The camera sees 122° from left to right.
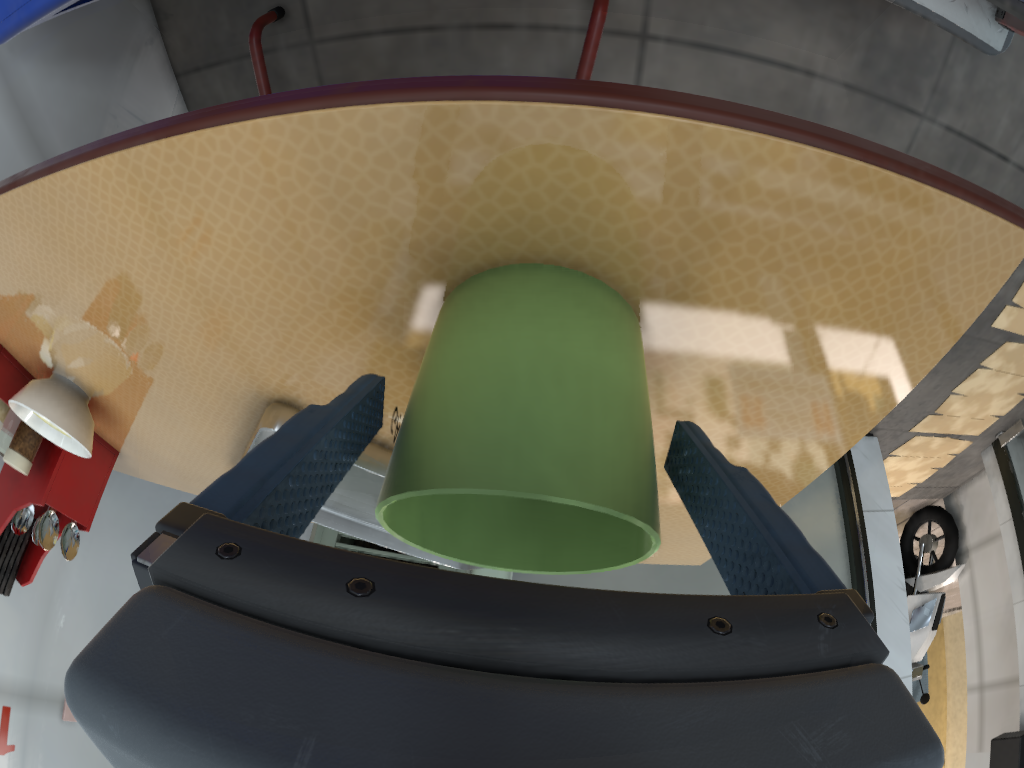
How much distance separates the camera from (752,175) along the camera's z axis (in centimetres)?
14.2

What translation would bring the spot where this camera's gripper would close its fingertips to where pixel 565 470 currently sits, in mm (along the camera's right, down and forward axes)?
(8, 8, -69)

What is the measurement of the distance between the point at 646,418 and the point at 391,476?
9.6 centimetres

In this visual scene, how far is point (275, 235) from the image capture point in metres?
0.191

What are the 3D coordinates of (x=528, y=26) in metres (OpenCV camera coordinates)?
(0.028, -0.608, 0.657)

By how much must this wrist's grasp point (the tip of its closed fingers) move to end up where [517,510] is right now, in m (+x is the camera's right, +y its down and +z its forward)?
(-0.005, 0.046, 0.029)

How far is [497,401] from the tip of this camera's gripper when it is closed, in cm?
5.8

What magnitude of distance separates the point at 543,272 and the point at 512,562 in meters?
0.136

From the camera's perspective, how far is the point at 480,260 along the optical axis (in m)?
0.194

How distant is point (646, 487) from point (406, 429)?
0.285ft

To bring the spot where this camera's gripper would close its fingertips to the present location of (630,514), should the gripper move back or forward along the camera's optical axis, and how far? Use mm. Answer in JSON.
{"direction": "back", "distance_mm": 67}

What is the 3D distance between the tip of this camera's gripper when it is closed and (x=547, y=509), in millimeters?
54

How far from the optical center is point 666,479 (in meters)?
0.352

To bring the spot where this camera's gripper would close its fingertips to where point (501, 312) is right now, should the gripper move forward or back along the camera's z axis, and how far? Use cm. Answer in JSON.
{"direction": "back", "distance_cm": 3.0}

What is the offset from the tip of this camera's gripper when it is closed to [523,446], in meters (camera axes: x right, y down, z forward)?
(-0.004, 0.001, -0.066)

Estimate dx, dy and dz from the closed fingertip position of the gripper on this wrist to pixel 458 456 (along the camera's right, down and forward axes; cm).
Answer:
(-2.4, 0.4, -6.4)

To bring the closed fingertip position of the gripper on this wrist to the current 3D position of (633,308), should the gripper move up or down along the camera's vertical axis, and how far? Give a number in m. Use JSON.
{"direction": "up", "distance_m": 0.051}

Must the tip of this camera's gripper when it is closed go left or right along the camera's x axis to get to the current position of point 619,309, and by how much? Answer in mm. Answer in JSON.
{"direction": "right", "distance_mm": 37}

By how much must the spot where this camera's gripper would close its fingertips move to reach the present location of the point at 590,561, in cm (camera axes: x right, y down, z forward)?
(2.9, 6.5, 0.2)

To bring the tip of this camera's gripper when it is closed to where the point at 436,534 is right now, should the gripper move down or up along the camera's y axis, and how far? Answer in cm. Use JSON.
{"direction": "down", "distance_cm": 5.2}
